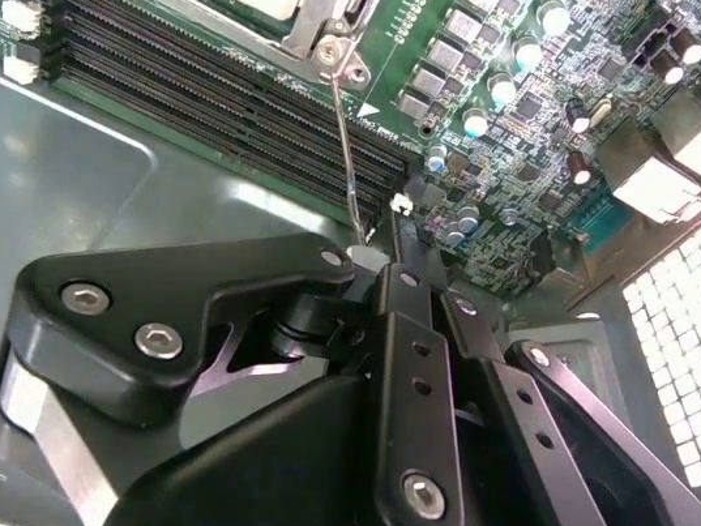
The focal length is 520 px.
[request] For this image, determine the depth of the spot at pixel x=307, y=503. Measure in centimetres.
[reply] about 6.3 cm
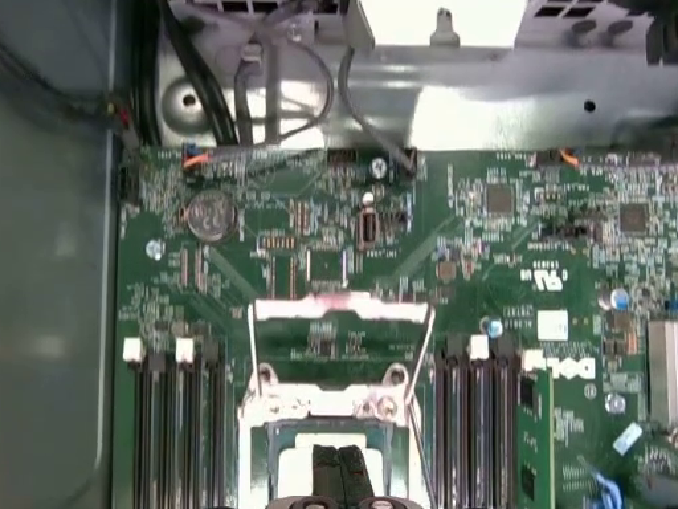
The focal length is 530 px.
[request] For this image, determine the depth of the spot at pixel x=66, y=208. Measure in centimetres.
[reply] about 17.7 cm
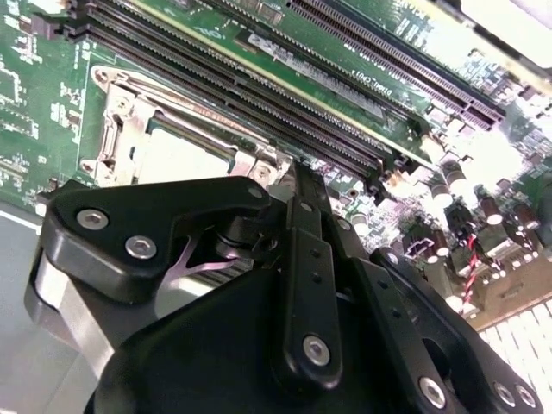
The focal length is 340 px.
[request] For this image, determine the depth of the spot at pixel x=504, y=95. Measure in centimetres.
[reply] about 12.8 cm
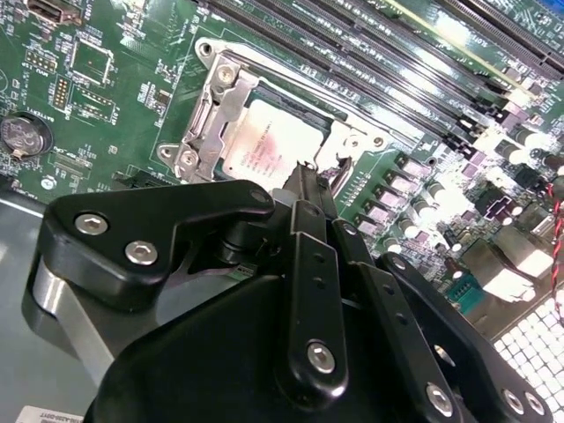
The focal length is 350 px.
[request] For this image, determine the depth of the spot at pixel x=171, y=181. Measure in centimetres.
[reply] about 19.0 cm
